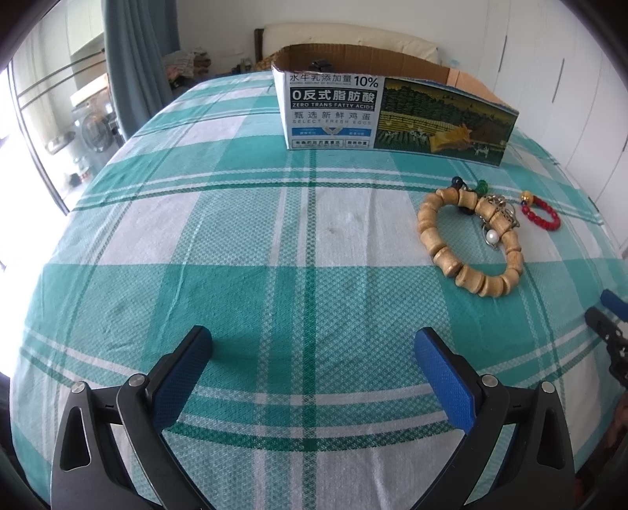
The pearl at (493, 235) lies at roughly 146 millimeters from the camera.
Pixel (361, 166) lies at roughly 203 millimeters from the camera.
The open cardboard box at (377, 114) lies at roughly 188 millimeters from the camera.
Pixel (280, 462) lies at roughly 77 millimeters from the camera.
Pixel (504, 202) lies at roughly 166 millimeters from the camera.
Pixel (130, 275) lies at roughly 131 millimeters from the camera.
